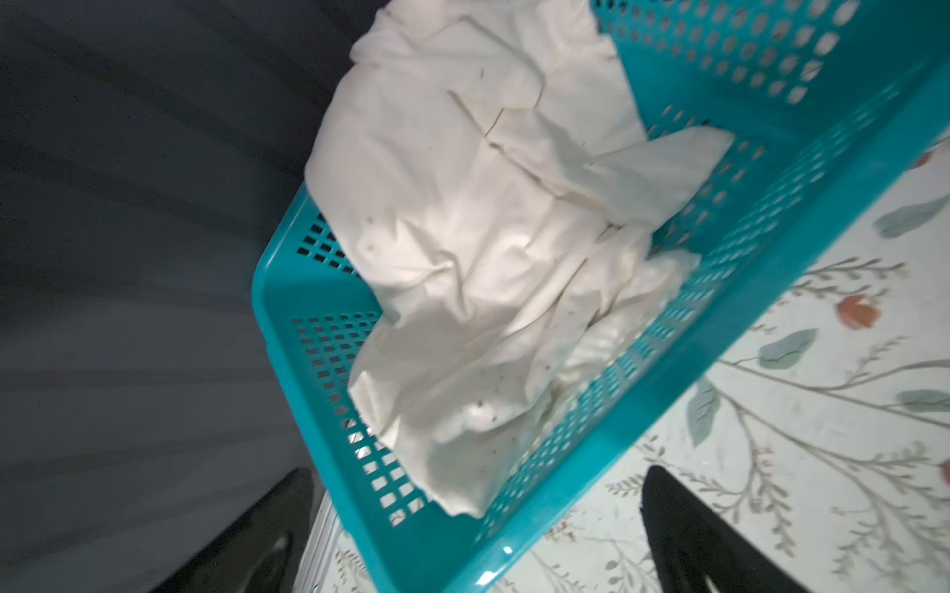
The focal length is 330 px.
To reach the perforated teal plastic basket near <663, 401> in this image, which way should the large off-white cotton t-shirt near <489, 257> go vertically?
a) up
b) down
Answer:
b
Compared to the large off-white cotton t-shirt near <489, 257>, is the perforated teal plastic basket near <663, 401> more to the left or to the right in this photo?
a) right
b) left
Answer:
a
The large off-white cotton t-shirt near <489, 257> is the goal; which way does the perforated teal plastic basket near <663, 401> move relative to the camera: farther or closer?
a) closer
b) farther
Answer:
b
